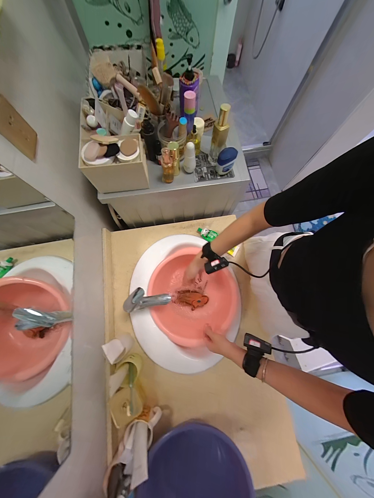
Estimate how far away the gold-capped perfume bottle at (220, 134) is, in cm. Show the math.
Edge pixels: (225, 103), (214, 165)
Real size ~ 21.1 cm
Apparent size = sqrt((225 - 214)**2 + (165 - 103)**2) = 63 px
Focal length ~ 160 px
Distance = focal length * real size / apparent size = 160 * 21.1 / 63 = 53.6 cm
